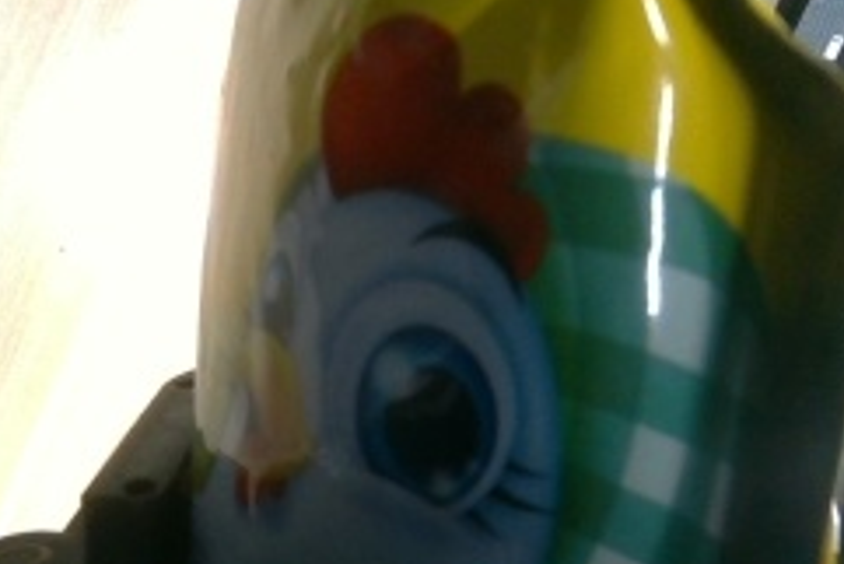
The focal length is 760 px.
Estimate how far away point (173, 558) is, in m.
0.080
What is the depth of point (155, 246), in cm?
27.9
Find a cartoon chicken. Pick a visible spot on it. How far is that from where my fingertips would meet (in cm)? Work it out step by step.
Where the fingertips would meet: at (433, 408), depth ≈ 11.2 cm
Cartoon chicken: at (376, 495), depth ≈ 6.5 cm
Ahead = object depth − fingertip depth = 6.5 − 11.2 = -4.7 cm
Right of the fingertips ≈ -0.9 cm
Down from the fingertips ≈ 0.5 cm
Distance = √(ahead² + right² + down²) = √((-4.7)² + (-0.9)² + 0.5²) = 4.8 cm
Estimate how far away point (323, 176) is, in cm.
6.3
